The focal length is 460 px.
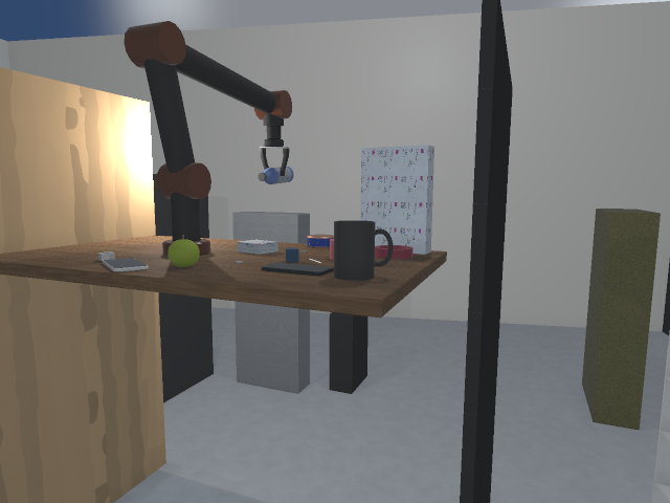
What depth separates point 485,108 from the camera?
2.080ft

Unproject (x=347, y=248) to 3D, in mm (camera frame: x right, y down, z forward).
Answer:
(23, -5, 889)

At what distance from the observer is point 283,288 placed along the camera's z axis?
2.683 ft

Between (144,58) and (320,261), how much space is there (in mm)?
638

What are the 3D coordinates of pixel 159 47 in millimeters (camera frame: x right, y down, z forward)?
(-403, -468, 1056)

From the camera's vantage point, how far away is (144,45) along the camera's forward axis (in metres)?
1.067

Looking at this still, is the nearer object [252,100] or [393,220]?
[393,220]

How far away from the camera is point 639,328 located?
6.912 ft

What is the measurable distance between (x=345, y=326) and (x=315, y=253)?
127.3 cm

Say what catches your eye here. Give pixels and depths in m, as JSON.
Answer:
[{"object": "mug", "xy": [357, 249], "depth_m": 0.887}, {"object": "phone", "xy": [125, 264], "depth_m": 1.019}, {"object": "box", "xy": [399, 194], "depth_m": 1.279}]

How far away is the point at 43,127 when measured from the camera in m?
1.329

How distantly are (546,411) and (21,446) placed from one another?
224.3 cm

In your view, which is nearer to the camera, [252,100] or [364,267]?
[364,267]

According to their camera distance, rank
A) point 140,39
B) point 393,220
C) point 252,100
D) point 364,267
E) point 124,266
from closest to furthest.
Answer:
point 364,267
point 124,266
point 140,39
point 393,220
point 252,100

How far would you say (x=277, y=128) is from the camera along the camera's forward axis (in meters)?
1.633

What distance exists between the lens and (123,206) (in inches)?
63.27

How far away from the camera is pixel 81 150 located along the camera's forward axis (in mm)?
1445

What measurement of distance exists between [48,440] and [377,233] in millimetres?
1232
